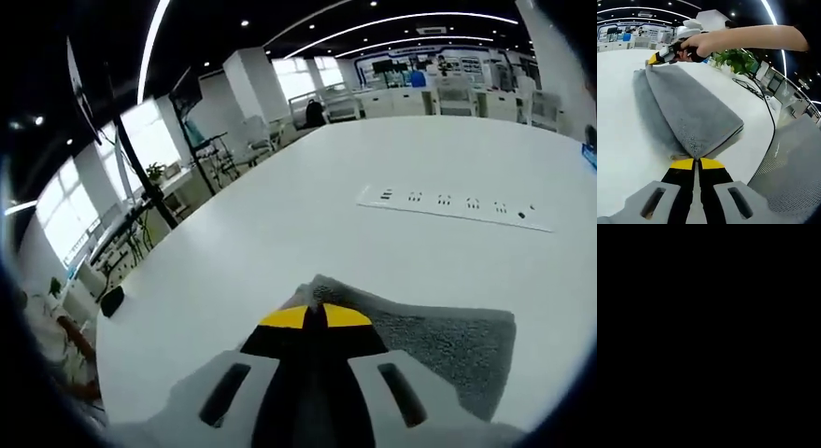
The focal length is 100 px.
Input: Estimate the camera's range to the green plant seen at (739, 61).
Output: 717 mm.
Input: Estimate the camera's range to the grey towel seen at (688, 110).
Output: 185 mm.
Input: Estimate the camera's range to the point at (686, 169).
Output: 79 mm.
Input: Estimate the camera's range to the point at (684, 35).
Output: 198 mm.
Input: Estimate the camera's range to the point at (630, 52).
Output: 470 mm.
Input: Estimate the camera's range to the point at (709, 102).
Output: 239 mm.
Input: Give me the range from the camera to the point at (748, 151).
Output: 187 mm.
Input: Need depth of the point at (752, 57) from the camera.
Output: 735 mm.
